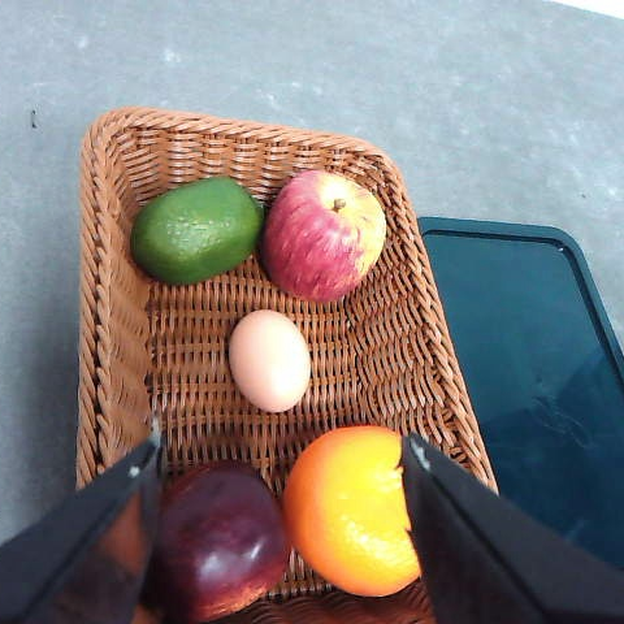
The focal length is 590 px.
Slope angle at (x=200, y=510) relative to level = 21°
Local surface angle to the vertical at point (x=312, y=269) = 12°
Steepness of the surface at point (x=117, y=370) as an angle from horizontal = 67°
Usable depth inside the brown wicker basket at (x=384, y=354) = 0.05 m
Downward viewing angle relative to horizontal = 55°
